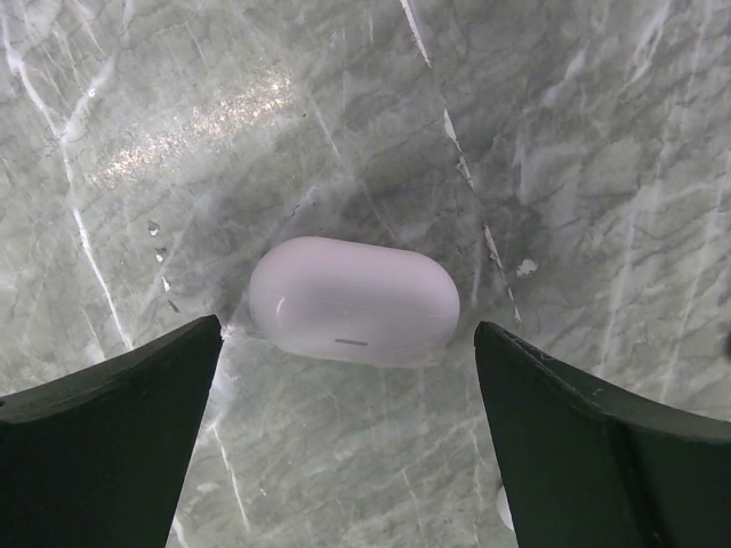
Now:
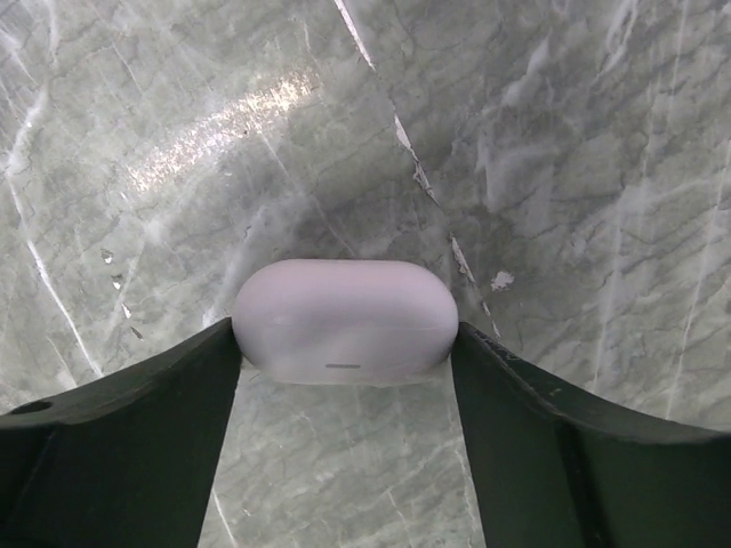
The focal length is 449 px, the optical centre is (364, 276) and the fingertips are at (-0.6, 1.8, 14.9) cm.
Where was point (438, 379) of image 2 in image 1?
[458, 362]
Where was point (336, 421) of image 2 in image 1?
[360, 400]
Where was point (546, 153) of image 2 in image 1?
[575, 152]
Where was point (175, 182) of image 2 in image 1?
[230, 158]
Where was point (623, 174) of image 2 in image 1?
[639, 175]
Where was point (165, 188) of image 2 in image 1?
[219, 164]
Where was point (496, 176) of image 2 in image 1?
[530, 170]
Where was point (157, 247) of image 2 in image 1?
[204, 221]
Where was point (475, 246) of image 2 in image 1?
[506, 234]
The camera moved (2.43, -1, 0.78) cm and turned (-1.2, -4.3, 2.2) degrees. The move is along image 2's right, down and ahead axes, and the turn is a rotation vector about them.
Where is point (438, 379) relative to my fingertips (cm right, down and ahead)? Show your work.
In image 1: (458, 362)
Lens distortion: small
Without the rotation = (458, 362) rotated by (1.2, 4.3, -2.2) degrees = (497, 349)
Parallax in x = 497 - 438 = 59 px
Pixels from centre = 497 - 364 = 133 px
Depth = (focal length * move right - pixels from centre * move ahead) / parallax = (449 * 2.43 - 133 * 0.78) / 59 = (1091.07 - 103.74) / 59 = 987.33 / 59 = 16.7 cm
Right of the camera = (x - centre x) * depth / focal length = (438 - 364) * 16.7 / 449 = 2.8 cm
Down from the camera = (y - centre y) * depth / focal length = (379 - 276) * 16.7 / 449 = 3.8 cm
From the fingertips = (right, down, depth) - fingertips = (2.8, 3.8, 16.7) - (-0.6, 1.8, 14.9) = (3.4, 2.0, 1.8) cm
Is that point where the fingertips would close? no
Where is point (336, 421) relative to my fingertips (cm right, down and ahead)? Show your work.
In image 1: (360, 400)
Lens distortion: small
Without the rotation = (360, 400) rotated by (1.2, 4.3, -2.2) degrees = (398, 390)
Parallax in x = 398 - 336 = 62 px
Pixels from centre = 398 - 364 = 34 px
Depth = (focal length * move right - pixels from centre * move ahead) / parallax = (449 * 2.43 - 34 * 0.78) / 62 = (1091.07 - 26.52) / 62 = 1064.55 / 62 = 17.2 cm
Right of the camera = (x - centre x) * depth / focal length = (336 - 364) * 17.2 / 449 = -1.1 cm
Down from the camera = (y - centre y) * depth / focal length = (421 - 276) * 17.2 / 449 = 5.6 cm
From the fingertips = (right, down, depth) - fingertips = (-1.1, 5.6, 17.2) - (-0.6, 1.8, 14.9) = (-0.5, 3.8, 2.3) cm
Is that point where the fingertips would close? no
